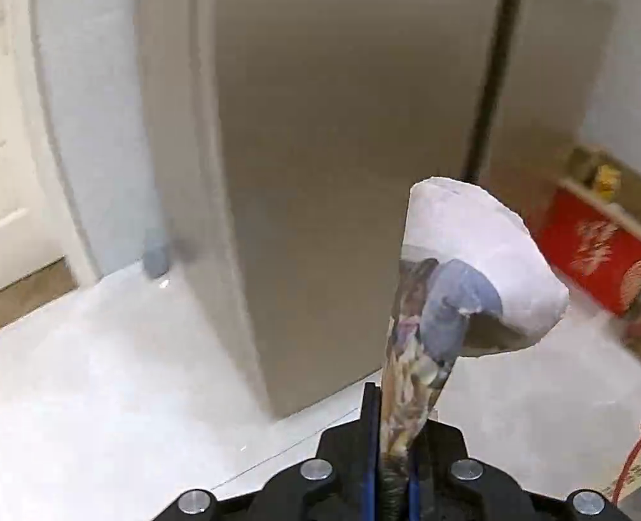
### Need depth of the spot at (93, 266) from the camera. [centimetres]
Its depth is about 112.5 cm.

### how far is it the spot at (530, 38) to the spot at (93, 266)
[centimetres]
Approximately 129.3 cm.

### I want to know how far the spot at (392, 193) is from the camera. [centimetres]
The depth is 58.1 cm.

